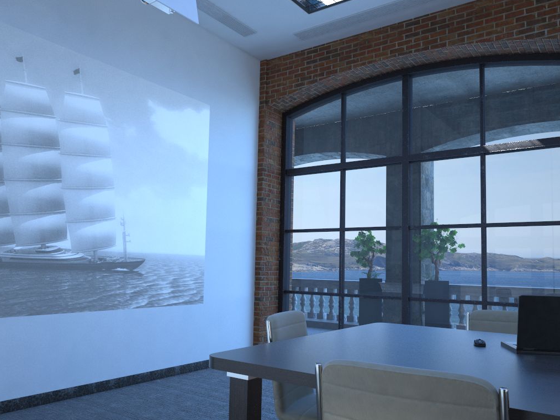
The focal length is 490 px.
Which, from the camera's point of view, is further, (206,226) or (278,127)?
(278,127)

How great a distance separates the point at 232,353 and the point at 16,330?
104 inches

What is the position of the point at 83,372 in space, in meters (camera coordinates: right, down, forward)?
(-1.78, 1.47, 4.37)

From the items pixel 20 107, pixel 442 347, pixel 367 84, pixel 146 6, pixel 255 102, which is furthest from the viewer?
pixel 255 102

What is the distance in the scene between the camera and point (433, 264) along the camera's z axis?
556cm

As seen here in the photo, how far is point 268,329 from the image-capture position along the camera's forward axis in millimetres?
2704

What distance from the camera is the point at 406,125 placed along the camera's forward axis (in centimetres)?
587

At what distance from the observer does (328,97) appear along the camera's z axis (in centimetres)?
653

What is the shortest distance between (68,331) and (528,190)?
4.69m

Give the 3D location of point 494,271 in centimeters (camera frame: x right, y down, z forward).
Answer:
(227, 65, 518)

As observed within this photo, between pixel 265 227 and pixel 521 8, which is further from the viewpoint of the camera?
pixel 265 227

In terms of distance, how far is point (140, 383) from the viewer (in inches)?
191

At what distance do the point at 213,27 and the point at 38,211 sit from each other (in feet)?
9.99

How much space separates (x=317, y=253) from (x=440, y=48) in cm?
286

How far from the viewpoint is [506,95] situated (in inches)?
209

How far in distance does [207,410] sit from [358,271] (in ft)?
9.13

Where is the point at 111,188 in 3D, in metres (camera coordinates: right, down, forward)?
(-1.63, -0.21, 4.73)

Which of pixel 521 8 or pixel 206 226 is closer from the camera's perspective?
pixel 521 8

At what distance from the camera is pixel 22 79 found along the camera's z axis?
13.4ft

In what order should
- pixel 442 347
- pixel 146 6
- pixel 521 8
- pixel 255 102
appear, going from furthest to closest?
pixel 255 102, pixel 146 6, pixel 521 8, pixel 442 347

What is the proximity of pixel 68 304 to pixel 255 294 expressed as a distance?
103 inches

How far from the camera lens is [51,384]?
4129mm

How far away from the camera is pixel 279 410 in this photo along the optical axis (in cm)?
264
